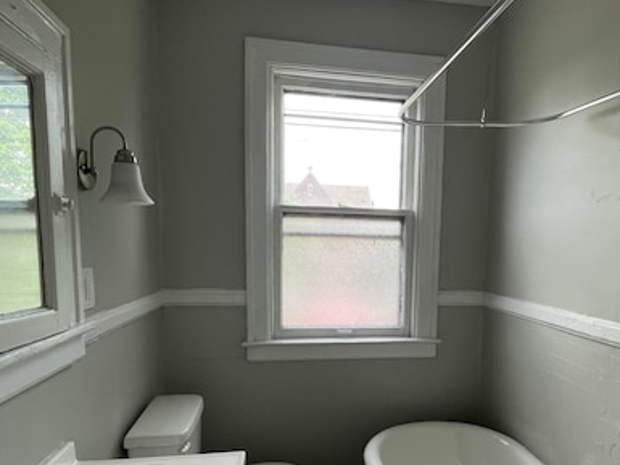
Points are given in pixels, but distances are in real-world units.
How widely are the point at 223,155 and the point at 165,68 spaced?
0.44 meters

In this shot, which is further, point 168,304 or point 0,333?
point 168,304

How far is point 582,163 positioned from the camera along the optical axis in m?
1.58

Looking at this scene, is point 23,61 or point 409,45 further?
point 409,45

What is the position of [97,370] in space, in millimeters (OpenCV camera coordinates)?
(-652, 440, 1402)

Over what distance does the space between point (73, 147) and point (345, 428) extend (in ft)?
5.60

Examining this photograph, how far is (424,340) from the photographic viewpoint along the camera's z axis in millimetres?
2191

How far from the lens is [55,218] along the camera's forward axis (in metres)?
1.17

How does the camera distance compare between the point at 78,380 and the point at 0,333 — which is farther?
the point at 78,380

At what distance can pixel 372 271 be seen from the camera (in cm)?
229

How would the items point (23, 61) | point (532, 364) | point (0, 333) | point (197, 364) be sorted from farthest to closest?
point (197, 364), point (532, 364), point (23, 61), point (0, 333)

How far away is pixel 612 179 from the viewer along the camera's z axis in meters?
1.41

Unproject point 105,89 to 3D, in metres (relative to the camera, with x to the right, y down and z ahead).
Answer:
(-0.65, -0.45, 1.59)

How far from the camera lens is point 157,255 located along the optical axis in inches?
82.5

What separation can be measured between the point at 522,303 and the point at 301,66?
5.01 feet

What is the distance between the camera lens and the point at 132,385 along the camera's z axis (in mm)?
1711

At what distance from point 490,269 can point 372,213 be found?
694 mm

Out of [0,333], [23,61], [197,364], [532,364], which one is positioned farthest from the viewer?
[197,364]

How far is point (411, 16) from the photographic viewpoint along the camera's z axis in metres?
2.28

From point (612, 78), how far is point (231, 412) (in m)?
2.12

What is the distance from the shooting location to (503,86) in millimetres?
2199

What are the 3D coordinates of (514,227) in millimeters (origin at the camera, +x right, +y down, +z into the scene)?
(991, -19, 2026)

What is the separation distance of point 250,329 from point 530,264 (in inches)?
53.3
